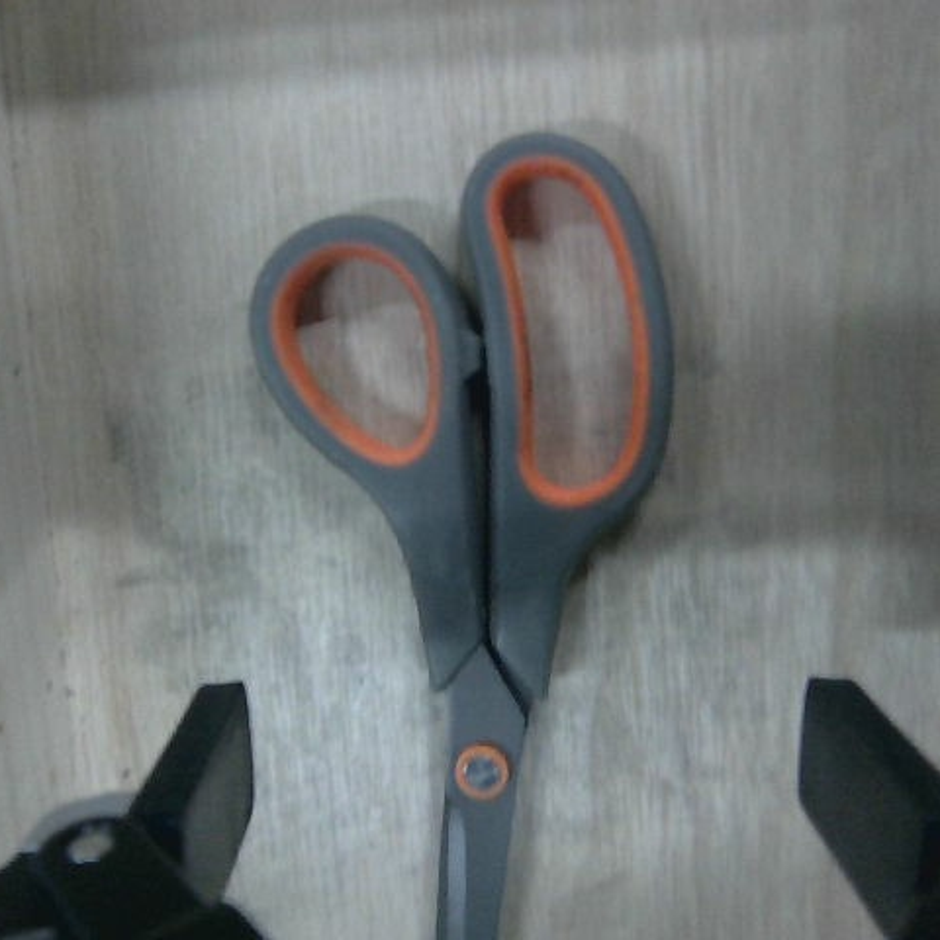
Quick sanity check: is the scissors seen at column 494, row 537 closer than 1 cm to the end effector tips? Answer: no
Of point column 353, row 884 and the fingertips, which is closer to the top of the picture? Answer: the fingertips
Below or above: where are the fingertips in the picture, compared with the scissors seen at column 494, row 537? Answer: below
